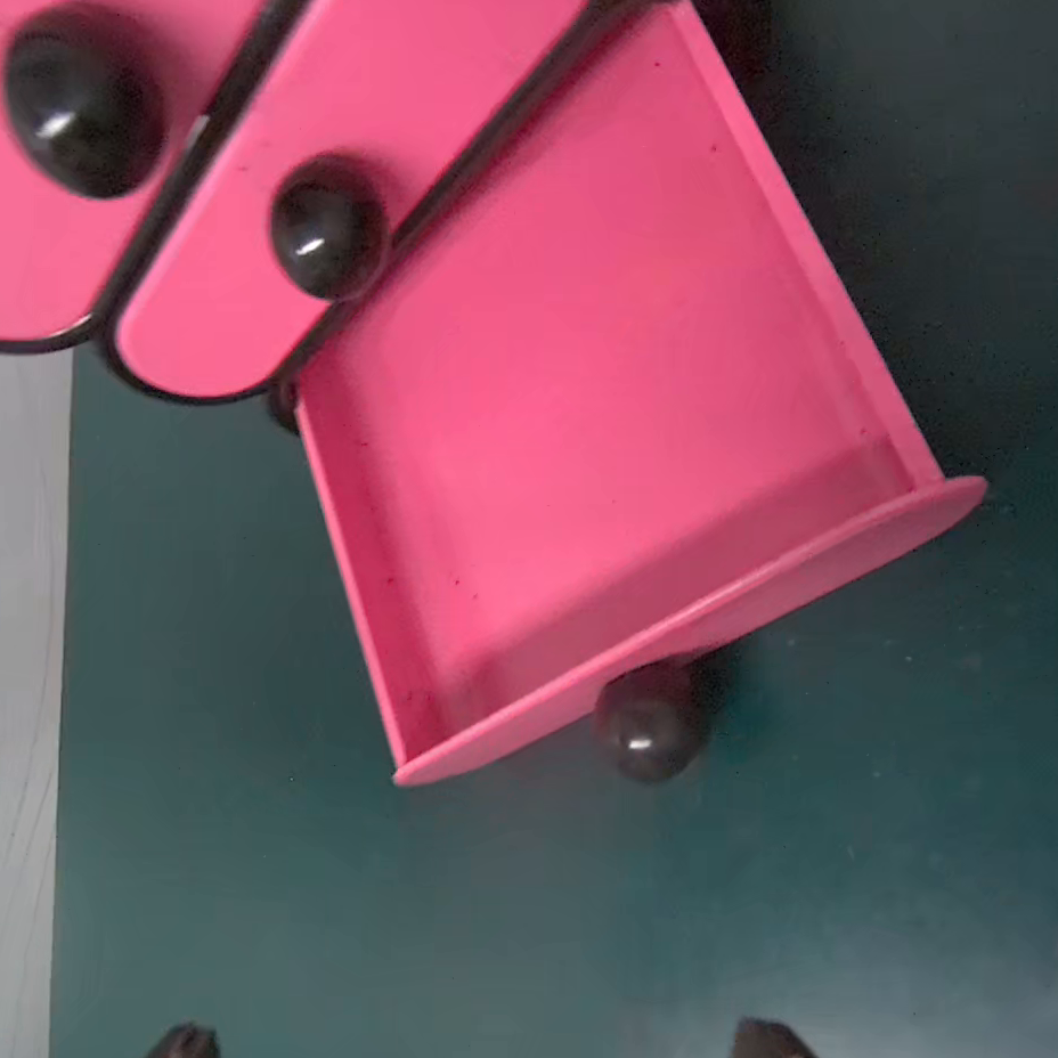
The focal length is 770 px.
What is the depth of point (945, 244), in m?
0.182
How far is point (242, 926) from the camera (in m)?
0.377
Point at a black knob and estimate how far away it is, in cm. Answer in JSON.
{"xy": [81, 96], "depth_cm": 14.1}
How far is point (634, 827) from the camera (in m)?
0.230
